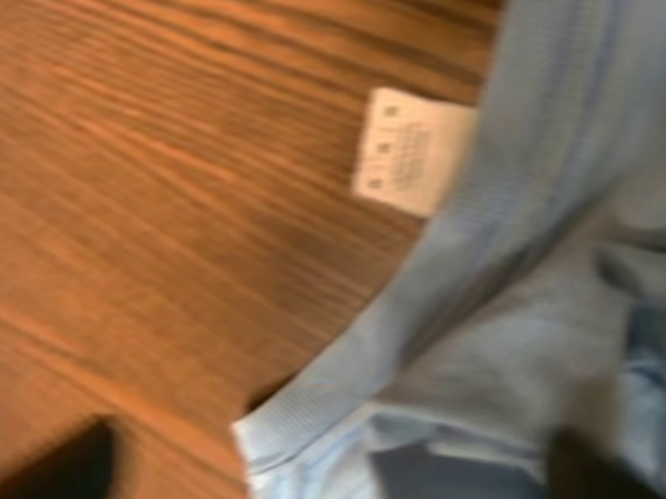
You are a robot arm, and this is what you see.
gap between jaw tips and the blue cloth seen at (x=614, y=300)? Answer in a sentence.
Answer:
From the fingertips, the distance to the blue cloth seen at (x=614, y=300) comes to 6.5 centimeters.
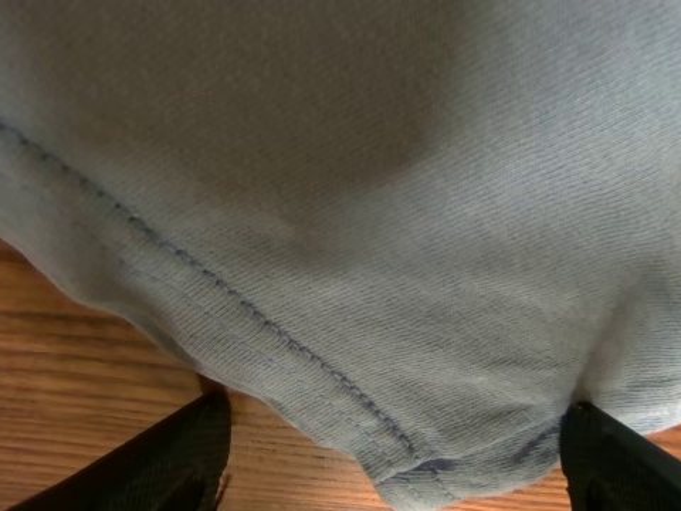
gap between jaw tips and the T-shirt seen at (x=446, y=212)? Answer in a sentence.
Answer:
From the fingertips, the distance to the T-shirt seen at (x=446, y=212) comes to 4.9 centimeters.
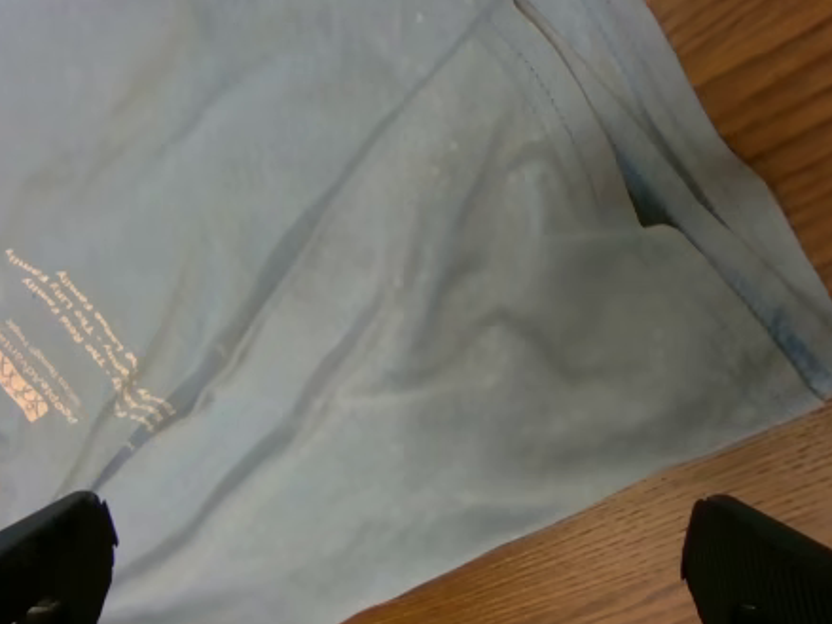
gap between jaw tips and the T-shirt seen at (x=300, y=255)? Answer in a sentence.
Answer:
From the fingertips, the distance to the T-shirt seen at (x=300, y=255) comes to 15.9 centimeters.
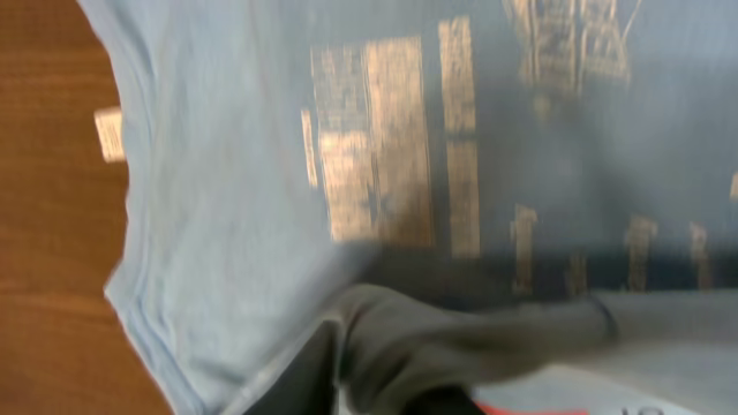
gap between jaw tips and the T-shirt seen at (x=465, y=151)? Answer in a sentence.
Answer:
From the fingertips, the distance to the T-shirt seen at (x=465, y=151) comes to 9.2 centimeters.
